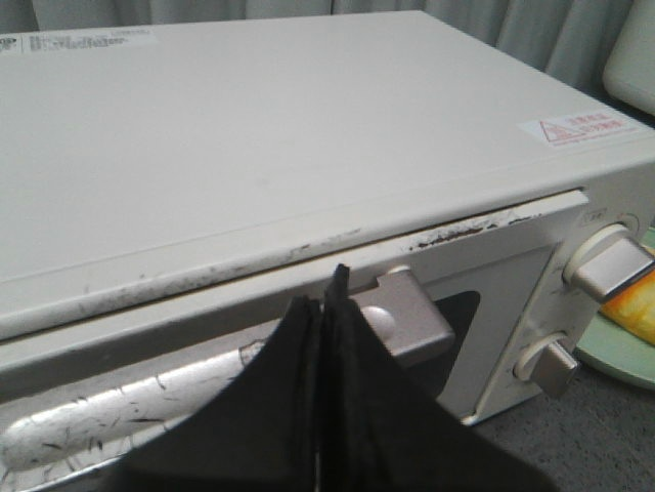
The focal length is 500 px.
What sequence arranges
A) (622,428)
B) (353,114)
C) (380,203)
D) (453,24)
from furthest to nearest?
(453,24) → (622,428) → (353,114) → (380,203)

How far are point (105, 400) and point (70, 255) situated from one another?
4.0 centimetres

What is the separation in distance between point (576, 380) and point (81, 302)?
347 mm

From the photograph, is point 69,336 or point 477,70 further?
point 477,70

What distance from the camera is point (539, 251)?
20.4cm

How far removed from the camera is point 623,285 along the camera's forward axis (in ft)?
0.704

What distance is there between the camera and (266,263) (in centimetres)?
14.1

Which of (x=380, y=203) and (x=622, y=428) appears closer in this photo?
(x=380, y=203)

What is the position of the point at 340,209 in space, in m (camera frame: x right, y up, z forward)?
(0.004, 0.004, 0.159)

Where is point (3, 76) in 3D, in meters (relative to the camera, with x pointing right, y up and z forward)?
(-0.149, 0.067, 0.232)

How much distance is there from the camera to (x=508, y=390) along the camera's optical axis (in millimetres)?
290

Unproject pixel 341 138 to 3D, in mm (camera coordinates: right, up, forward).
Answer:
(5, 33, 199)

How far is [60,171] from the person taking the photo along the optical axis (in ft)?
0.554

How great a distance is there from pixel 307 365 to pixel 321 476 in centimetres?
2.0

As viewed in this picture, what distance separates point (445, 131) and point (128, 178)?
12.5cm

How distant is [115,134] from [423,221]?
120 millimetres

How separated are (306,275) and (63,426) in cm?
6.8

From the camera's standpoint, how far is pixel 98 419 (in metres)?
0.115

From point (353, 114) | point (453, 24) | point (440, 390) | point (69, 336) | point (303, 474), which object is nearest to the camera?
point (303, 474)

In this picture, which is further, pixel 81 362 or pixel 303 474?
pixel 81 362

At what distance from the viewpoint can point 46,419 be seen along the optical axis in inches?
4.41

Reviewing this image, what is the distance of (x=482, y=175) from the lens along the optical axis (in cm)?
18.1

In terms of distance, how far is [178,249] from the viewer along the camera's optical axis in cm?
13.8
